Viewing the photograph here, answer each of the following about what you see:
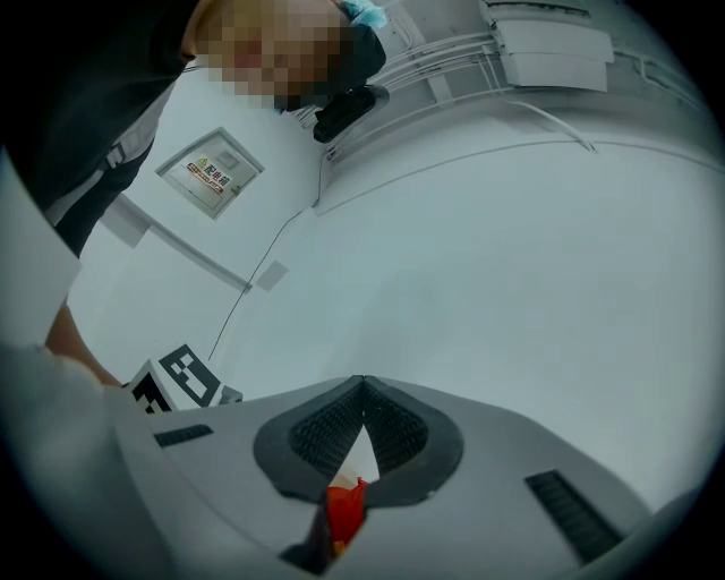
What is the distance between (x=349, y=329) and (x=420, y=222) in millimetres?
443

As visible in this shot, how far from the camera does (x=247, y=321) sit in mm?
868

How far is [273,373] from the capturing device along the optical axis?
1.956 ft

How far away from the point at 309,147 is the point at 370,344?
178.4cm

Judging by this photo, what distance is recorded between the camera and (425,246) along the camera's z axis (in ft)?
1.683

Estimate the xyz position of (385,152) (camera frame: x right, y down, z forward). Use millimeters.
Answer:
(161, -1075, 1119)

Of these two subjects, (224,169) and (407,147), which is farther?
(407,147)

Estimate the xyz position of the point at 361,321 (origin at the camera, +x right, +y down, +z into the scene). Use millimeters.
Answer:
(-9, 93, 505)

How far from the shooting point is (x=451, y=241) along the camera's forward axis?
470 millimetres

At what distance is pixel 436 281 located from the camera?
0.439 meters

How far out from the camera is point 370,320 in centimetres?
49.0

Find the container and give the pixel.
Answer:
(344, 509)

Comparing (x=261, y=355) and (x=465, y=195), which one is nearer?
(x=465, y=195)

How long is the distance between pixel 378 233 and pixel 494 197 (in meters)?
0.442

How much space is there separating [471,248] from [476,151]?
2.065ft

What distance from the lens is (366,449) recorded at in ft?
1.025

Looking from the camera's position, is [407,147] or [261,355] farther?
[407,147]

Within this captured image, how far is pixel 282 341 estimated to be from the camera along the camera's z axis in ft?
2.180
